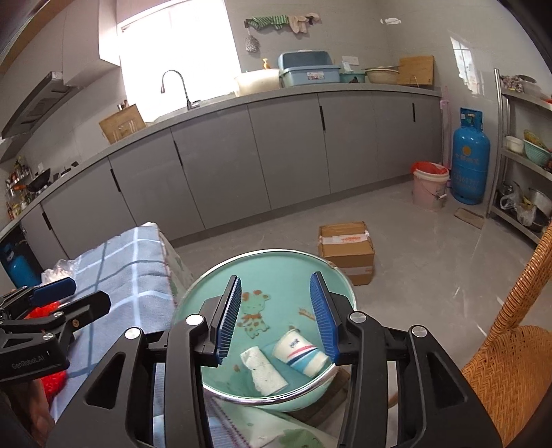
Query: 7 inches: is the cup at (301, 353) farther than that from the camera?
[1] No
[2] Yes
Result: 2
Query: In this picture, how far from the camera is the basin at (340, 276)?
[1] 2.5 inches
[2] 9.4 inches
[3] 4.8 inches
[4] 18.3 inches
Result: 2
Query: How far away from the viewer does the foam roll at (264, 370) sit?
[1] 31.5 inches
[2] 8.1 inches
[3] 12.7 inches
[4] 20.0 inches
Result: 3
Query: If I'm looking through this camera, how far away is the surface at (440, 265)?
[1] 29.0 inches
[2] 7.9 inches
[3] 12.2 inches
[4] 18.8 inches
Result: 1
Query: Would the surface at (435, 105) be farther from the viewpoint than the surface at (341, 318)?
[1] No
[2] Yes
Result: 2
